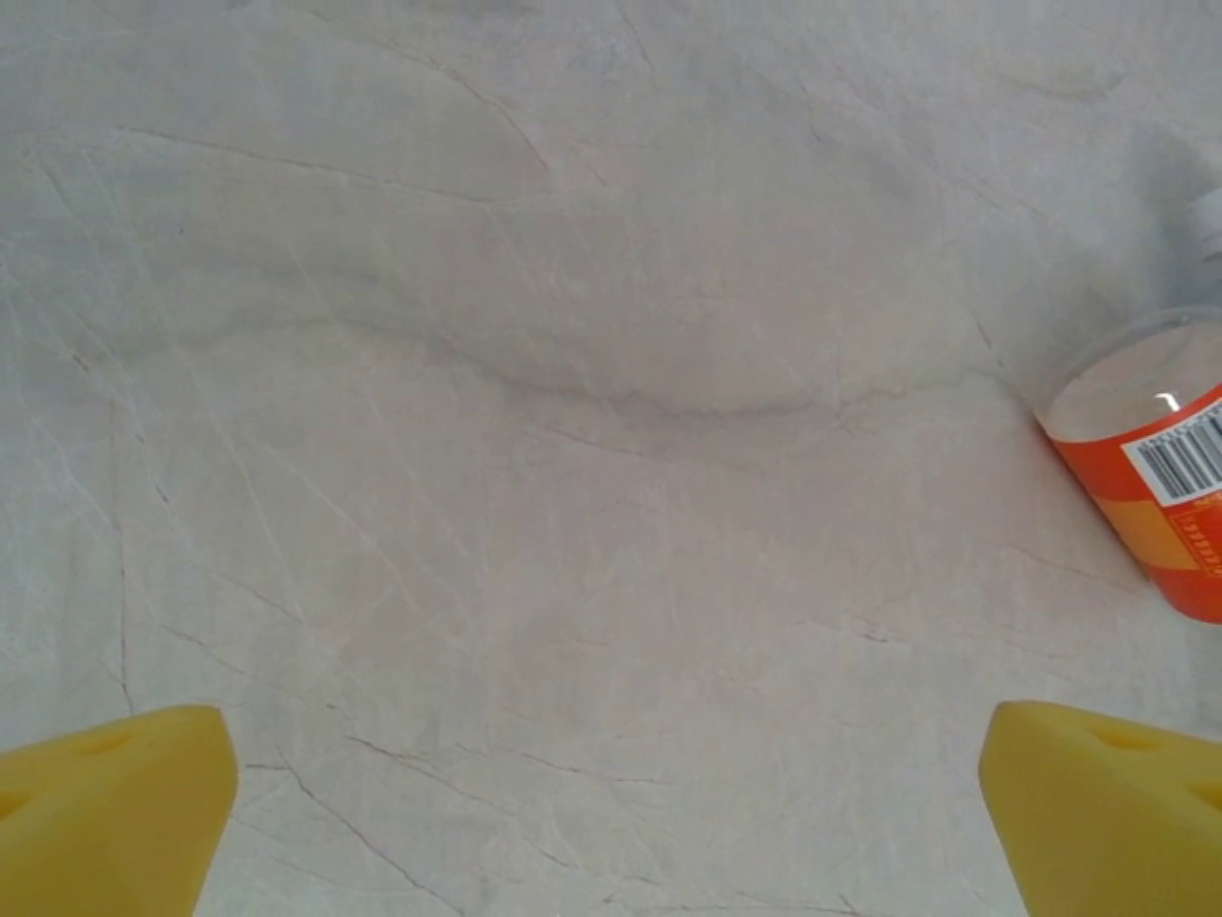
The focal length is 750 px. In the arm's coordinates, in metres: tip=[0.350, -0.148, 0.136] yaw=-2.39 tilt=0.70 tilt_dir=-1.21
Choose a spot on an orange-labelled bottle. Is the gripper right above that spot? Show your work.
Orange-labelled bottle: at (1156, 480)
Going straight down, the gripper lands at: (473, 669)
Offset right in the picture ≈ 0.194 m
Offset up in the picture ≈ 0.050 m
Picture right, in the arm's axes = (cos(yaw), sin(yaw)) = (cos(-2.39), sin(-2.39)) = (-0.731, -0.683)
Picture up, in the arm's axes = (-sin(yaw), cos(yaw)) = (0.683, -0.731)
Move = offset right × picture right + offset up × picture up = 0.194 × (-0.731, -0.683) + 0.050 × (0.683, -0.731) = (-0.108, -0.169) m
Goal = tip + move = (0.350, -0.148) + (-0.108, -0.169) = (0.242, -0.317) m
Length of the move = √((-0.108)² + (-0.169)²) = 0.201 m
Lined up (within 0.02 m)? 0.201 ≥ 0.02, so no
